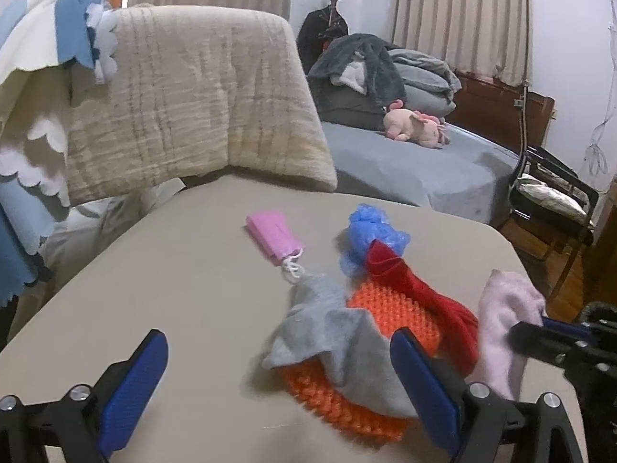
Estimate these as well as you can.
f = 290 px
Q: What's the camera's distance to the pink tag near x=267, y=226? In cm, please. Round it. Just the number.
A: 34
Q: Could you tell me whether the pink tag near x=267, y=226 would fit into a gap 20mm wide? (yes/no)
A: No
